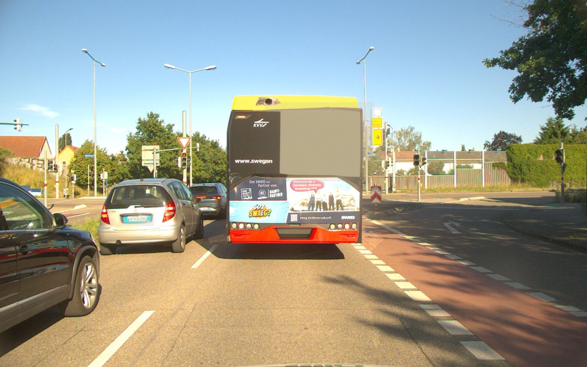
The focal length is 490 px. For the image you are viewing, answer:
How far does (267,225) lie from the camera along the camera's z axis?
905 cm

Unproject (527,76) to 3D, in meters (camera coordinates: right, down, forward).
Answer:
(6.46, -2.77, 13.89)

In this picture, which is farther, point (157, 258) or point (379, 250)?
point (379, 250)

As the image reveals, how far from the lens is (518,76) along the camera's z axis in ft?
48.1

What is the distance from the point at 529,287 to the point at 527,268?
1.84m

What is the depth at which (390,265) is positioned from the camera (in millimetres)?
9056

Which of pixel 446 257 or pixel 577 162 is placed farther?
pixel 577 162

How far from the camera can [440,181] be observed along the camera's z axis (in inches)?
2569

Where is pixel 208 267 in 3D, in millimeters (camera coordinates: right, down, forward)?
(-1599, 1468, 8739)

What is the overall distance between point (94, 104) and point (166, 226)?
37999 mm

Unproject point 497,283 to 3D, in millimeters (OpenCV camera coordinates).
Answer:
(3039, 1501, 7536)

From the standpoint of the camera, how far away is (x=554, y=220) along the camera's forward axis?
56.4ft

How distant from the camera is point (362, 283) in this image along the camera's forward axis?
747 cm

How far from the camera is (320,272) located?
847 cm

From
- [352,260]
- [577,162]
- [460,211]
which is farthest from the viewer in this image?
[577,162]

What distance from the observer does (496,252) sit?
10884 mm

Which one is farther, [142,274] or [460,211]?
[460,211]

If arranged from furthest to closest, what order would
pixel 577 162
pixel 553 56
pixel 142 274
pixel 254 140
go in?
1. pixel 577 162
2. pixel 553 56
3. pixel 254 140
4. pixel 142 274

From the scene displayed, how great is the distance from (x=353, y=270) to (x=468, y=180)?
61.1m

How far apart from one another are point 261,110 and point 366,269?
10.9 ft

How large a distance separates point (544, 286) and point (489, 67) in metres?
8.82

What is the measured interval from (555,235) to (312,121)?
837 centimetres

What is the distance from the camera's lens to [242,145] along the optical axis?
903 centimetres
